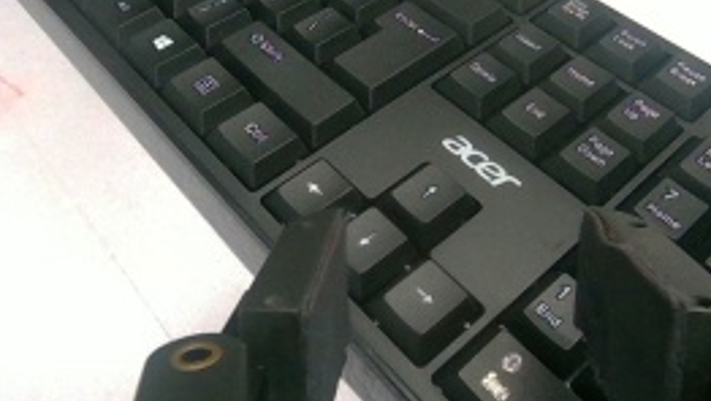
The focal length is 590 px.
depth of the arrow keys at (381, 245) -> Roughly 13 cm.
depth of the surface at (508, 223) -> Roughly 14 cm.
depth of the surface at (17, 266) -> Roughly 16 cm.
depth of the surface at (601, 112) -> Roughly 15 cm.
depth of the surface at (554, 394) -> Roughly 11 cm.
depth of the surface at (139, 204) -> Roughly 17 cm.
